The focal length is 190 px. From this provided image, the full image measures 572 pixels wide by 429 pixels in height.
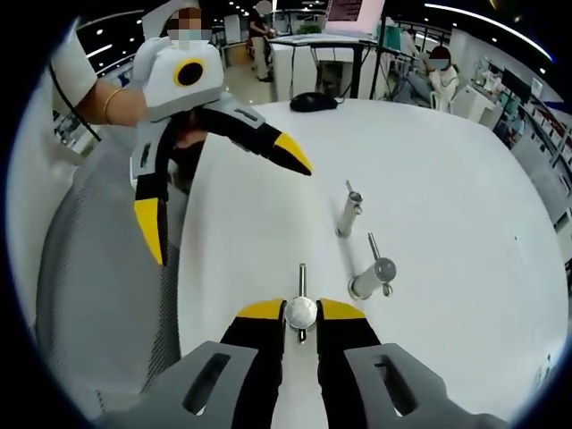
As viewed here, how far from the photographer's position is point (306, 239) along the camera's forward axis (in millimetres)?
208

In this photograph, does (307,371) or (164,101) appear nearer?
(164,101)

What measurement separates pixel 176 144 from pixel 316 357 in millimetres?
264

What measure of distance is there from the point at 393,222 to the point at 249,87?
3278mm

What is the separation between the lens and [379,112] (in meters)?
0.383

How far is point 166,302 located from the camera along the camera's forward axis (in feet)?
0.624

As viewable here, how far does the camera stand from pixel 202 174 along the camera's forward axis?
0.898 ft

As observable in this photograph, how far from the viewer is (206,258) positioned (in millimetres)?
197

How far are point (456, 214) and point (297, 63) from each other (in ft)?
6.229

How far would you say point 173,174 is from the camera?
0.524m

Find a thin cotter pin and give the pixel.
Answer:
(303, 280)

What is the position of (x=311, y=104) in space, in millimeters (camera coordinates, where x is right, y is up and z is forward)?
(35, 245, 357)

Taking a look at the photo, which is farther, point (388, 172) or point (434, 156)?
point (434, 156)

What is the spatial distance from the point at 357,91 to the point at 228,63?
505.9 centimetres

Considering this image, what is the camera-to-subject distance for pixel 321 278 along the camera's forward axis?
183mm

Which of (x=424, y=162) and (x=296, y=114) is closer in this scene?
(x=424, y=162)

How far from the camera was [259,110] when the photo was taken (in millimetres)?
387

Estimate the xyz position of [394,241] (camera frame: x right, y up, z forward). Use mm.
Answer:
(117, -29, 201)
